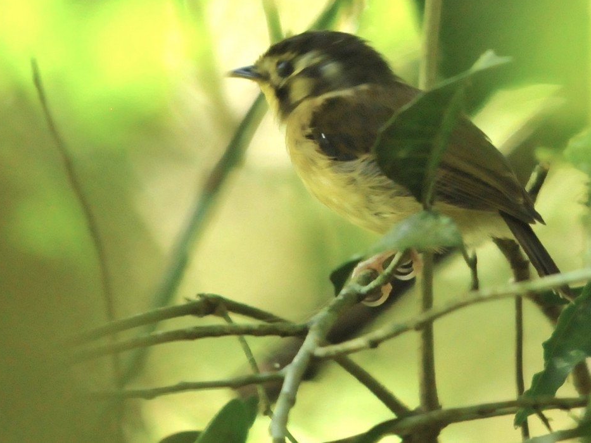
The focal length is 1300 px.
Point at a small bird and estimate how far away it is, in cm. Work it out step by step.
Position in the image: (349, 128)
Opposite edges: (258, 60), (556, 268)
Size in the image = sqrt((556 - 258)**2 + (268 - 60)**2) = 363 px
Actual size ~ 9.5 cm
Depth = focal length * actual size / size in the image = 1300 * 9.5 / 363 = 34.0 cm
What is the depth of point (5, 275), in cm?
18.4
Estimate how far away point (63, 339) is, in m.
0.187
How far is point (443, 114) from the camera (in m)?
0.212
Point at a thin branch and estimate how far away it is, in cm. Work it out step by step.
Position in the image: (85, 211)
Opposite edges: (33, 59), (121, 385)
Size in the image = sqrt((121 - 33)**2 + (385 - 59)**2) = 338 px
Actual size ~ 6.9 cm
Depth = focal length * actual size / size in the image = 1300 * 6.9 / 338 = 26.5 cm
